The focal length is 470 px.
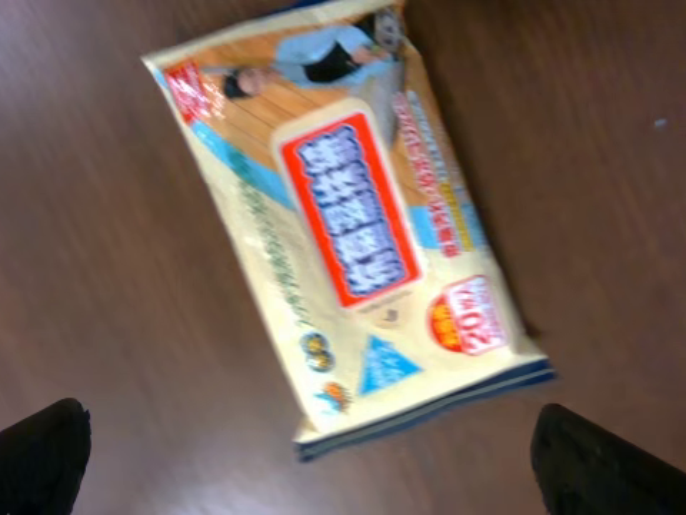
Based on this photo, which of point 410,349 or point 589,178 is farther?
point 589,178

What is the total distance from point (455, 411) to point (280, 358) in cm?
10.5

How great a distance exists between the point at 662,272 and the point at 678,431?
90 millimetres

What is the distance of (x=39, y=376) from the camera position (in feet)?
0.827

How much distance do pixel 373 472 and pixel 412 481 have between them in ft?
0.074

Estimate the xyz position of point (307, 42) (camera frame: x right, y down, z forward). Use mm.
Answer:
(-17, -105, 224)

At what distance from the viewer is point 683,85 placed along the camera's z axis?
0.865ft

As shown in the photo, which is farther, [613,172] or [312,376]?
[613,172]

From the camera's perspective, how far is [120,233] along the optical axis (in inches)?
9.85

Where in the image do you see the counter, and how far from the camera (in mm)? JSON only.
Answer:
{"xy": [13, 215], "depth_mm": 247}

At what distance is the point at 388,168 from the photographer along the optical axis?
221 millimetres

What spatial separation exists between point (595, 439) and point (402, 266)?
6.00 inches

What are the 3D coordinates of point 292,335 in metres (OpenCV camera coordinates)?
(-0.025, 0.038, 0.227)

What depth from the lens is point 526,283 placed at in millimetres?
264

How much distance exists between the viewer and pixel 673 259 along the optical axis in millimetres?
268

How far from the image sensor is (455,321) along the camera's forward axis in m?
0.235

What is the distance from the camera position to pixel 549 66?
0.259 metres
